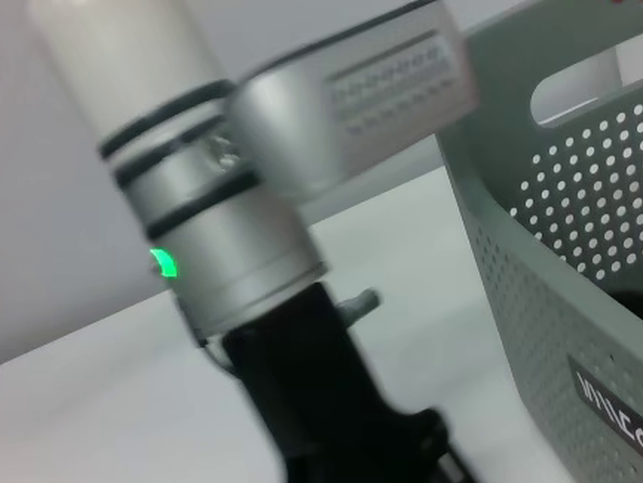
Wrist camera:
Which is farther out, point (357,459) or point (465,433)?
Point (465,433), by depth.
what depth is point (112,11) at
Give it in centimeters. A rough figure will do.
34 centimetres from the camera.
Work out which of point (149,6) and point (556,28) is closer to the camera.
Going with point (149,6).
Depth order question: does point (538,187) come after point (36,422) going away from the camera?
no
